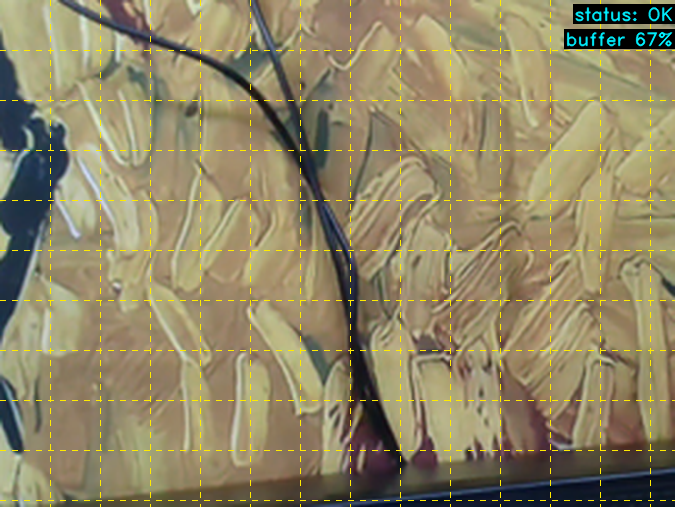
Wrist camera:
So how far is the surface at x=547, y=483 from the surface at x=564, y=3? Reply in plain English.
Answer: In the real scene, the surface at x=547, y=483 and the surface at x=564, y=3 are separated by 5.9 in, point to point.
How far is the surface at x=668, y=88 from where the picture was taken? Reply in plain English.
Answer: The surface at x=668, y=88 lies at roughly 13.1 in from the camera.
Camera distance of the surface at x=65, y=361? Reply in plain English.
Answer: The depth at the surface at x=65, y=361 is 12.9 in.
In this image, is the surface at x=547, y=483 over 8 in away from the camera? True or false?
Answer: True
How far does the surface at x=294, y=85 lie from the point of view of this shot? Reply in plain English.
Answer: From the viewpoint of this photo, the surface at x=294, y=85 is 13.1 in away.
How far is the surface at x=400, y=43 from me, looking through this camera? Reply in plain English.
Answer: From where the picture was taken, the surface at x=400, y=43 is about 13.2 in away.
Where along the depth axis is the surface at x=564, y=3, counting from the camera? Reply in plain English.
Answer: Measured from the camera, the surface at x=564, y=3 is 13.2 in away.
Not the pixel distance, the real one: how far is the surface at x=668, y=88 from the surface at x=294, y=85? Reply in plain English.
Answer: The Euclidean distance from the surface at x=668, y=88 to the surface at x=294, y=85 measures 4.4 in.
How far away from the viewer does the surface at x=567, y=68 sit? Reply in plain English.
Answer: The surface at x=567, y=68 appears at a camera distance of 13.1 in.
